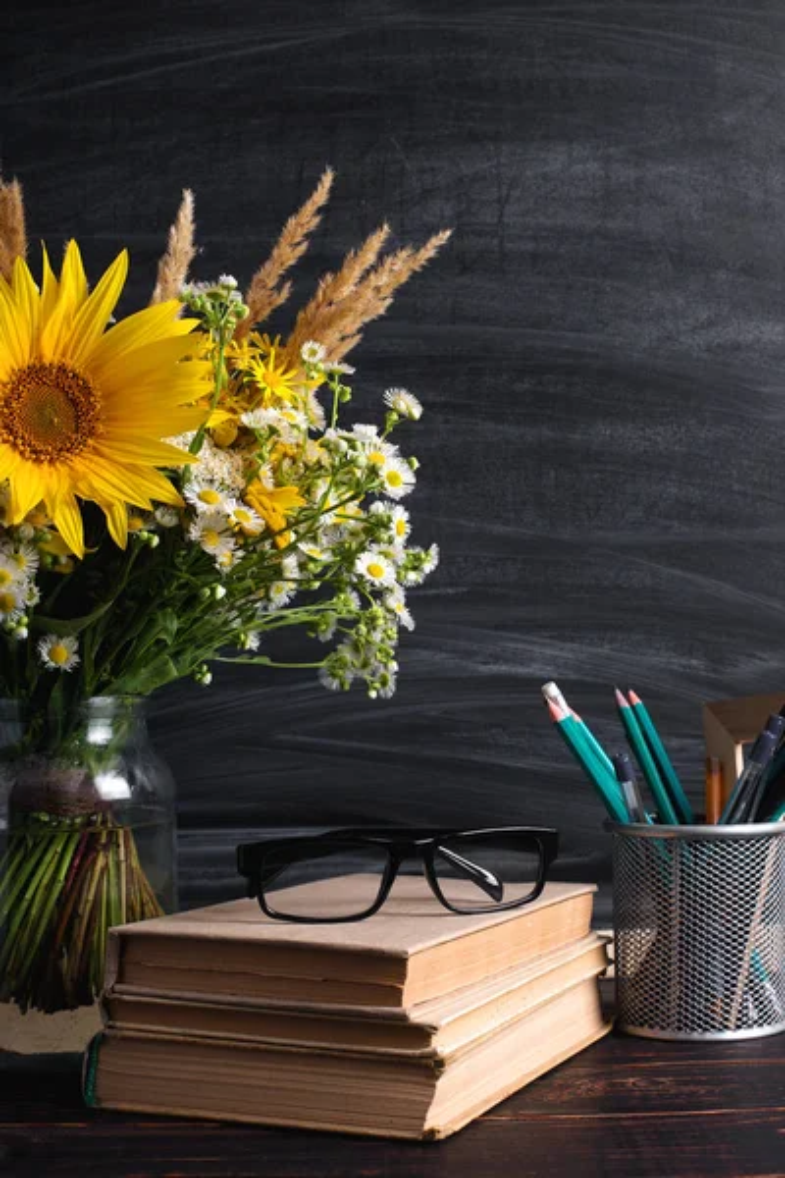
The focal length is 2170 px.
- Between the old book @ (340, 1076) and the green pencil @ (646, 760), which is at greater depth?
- The green pencil is further.
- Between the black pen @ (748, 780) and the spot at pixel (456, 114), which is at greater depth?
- The spot at pixel (456, 114) is further.
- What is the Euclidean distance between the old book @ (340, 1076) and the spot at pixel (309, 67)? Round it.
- Best guess: 0.6 m.
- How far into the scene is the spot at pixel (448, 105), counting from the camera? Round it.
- It's 1.2 m away.
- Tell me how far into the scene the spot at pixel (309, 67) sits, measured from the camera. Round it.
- Close to 1.2 m.
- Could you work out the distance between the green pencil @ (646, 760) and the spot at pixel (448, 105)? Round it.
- Best guess: 0.4 m.
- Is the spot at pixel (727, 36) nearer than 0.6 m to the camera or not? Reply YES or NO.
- NO
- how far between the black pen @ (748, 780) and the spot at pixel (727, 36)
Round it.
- approx 0.5 m
